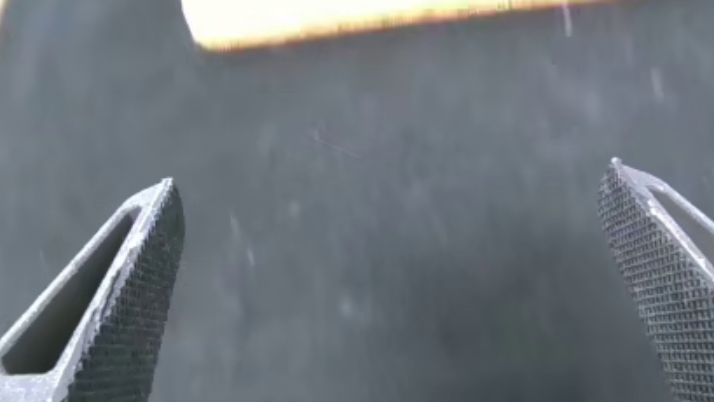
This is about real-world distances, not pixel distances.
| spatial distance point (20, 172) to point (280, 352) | 24 cm. |
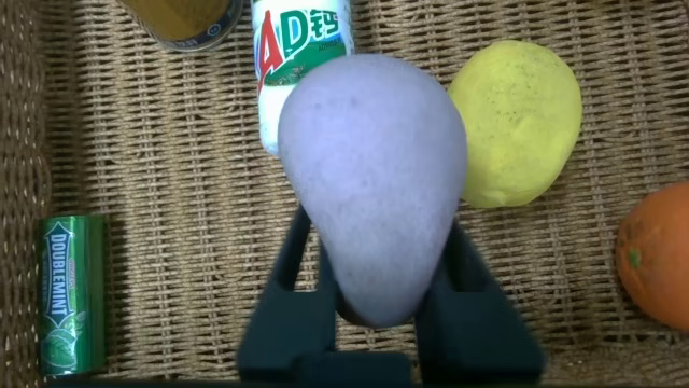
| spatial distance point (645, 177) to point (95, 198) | 32 cm. |
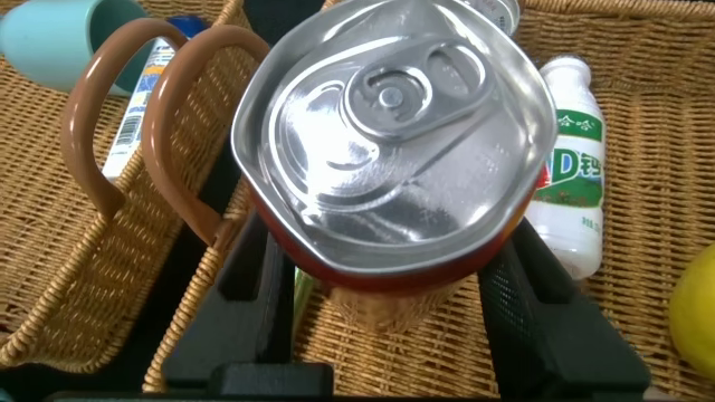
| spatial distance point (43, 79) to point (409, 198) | 36 cm. |
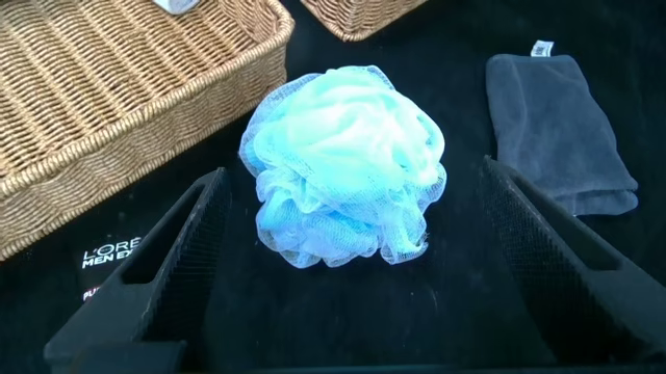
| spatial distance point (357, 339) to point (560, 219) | 19 cm. |
